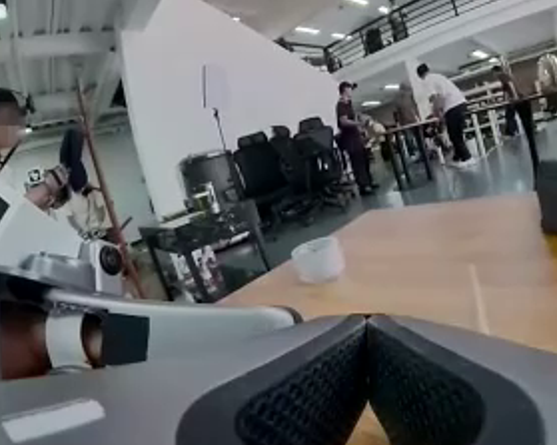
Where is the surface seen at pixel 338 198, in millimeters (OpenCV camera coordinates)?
(684, -268, 3469)

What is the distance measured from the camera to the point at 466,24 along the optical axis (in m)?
3.948

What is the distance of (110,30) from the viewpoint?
282.7cm

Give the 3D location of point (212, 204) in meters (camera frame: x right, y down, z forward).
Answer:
(-0.460, -0.119, 2.180)

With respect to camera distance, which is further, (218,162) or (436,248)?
(218,162)

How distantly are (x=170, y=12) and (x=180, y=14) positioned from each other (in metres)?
0.147

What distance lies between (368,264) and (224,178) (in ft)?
8.669

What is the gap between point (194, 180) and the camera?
3.044 meters

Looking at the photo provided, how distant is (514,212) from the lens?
550 mm

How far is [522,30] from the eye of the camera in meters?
3.538

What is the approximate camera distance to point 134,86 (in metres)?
2.754

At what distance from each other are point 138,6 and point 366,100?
487.1 centimetres

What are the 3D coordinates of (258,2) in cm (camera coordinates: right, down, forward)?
(-63.5, -425.8, 513.7)

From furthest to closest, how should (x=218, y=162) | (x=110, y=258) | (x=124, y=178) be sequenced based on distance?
1. (x=124, y=178)
2. (x=218, y=162)
3. (x=110, y=258)

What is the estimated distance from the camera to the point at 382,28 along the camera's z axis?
525.8cm

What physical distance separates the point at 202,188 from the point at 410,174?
2.580 metres

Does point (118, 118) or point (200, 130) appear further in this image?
point (118, 118)

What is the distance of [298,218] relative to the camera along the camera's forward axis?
337.1 centimetres

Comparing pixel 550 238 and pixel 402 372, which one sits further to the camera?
pixel 550 238

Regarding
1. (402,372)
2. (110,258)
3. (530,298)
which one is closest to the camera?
(402,372)

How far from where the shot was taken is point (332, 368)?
9.1 cm

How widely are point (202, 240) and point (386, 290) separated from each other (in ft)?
4.237

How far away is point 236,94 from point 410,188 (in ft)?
8.071
